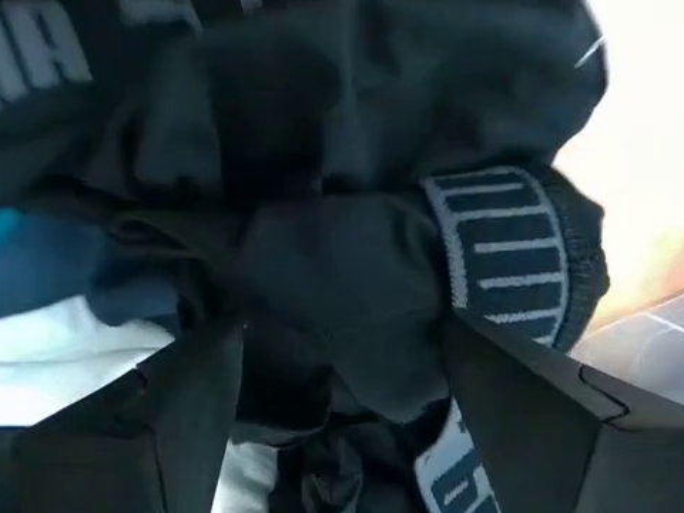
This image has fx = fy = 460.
estimated depth of the black cloth at x=327, y=271: 10.5 cm
the surface at x=441, y=90-the surface at x=97, y=321 closer to camera: the surface at x=441, y=90
true distance the surface at x=395, y=327 to the black cloth at x=327, y=271: 2.1 cm
